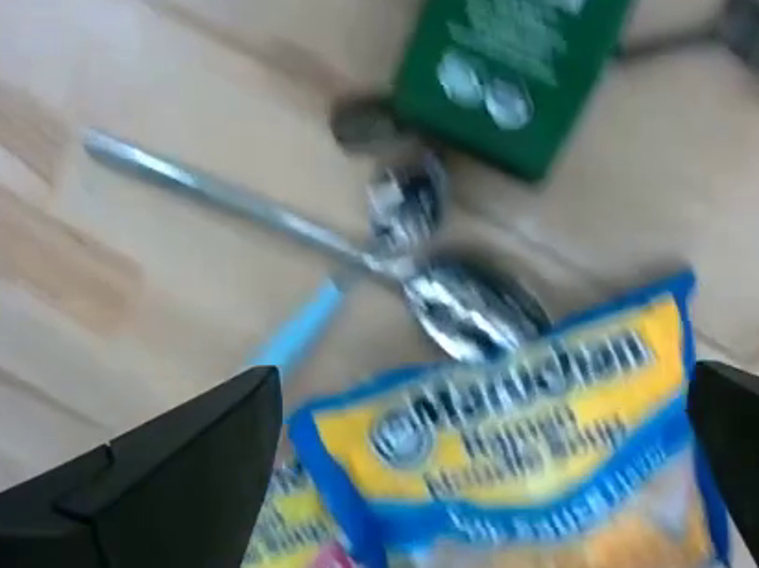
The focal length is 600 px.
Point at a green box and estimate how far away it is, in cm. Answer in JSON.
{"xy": [512, 43], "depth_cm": 17.8}
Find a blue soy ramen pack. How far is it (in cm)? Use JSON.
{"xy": [508, 473], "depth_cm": 19.7}
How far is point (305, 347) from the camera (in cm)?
25.0
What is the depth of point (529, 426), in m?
0.197
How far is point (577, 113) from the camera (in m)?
0.180
